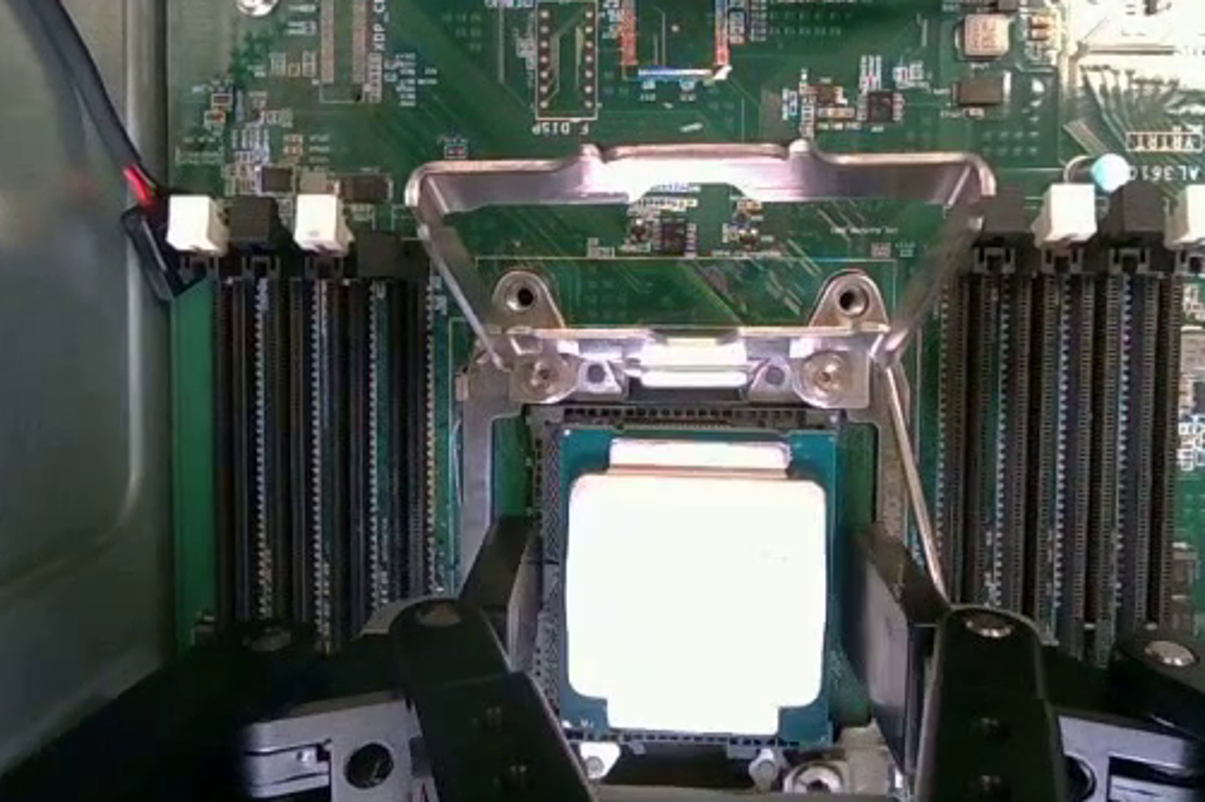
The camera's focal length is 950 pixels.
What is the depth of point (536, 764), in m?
0.07
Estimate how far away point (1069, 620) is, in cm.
16.0
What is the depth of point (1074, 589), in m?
0.16
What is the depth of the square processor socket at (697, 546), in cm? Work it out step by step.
Real size: about 4.2 cm
Edge pixels: (692, 734), (701, 441)
Size in the image = sqrt((701 - 692)^2 + (734 - 441)^2) = 293 px
Depth = focal length * real size / size in the image = 950 * 4.2 / 293 = 13.6 cm
